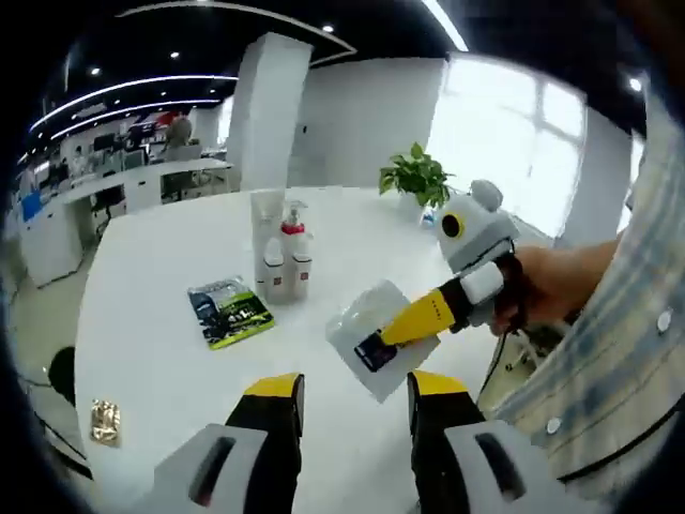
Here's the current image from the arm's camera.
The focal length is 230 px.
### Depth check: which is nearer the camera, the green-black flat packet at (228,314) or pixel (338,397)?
pixel (338,397)

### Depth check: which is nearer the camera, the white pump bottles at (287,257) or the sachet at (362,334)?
sachet

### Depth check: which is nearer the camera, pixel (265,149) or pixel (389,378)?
pixel (389,378)

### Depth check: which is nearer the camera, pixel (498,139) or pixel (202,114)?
pixel (498,139)

